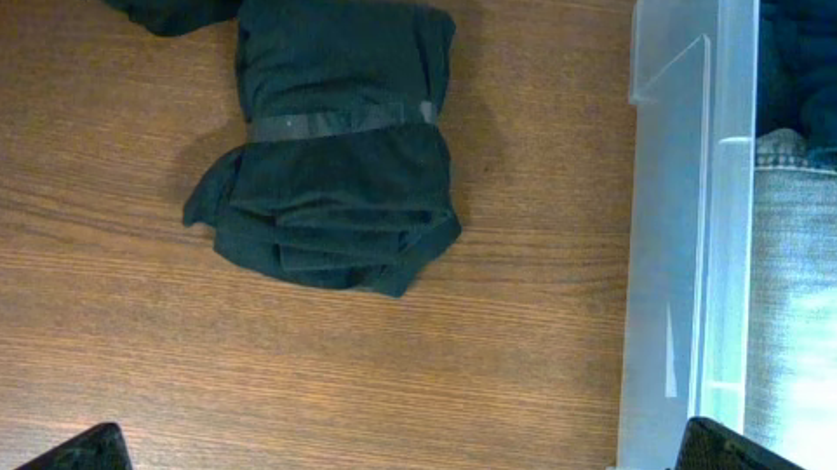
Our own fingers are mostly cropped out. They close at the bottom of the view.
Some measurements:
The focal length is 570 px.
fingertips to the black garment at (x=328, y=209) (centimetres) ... 19.9
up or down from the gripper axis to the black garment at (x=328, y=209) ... down
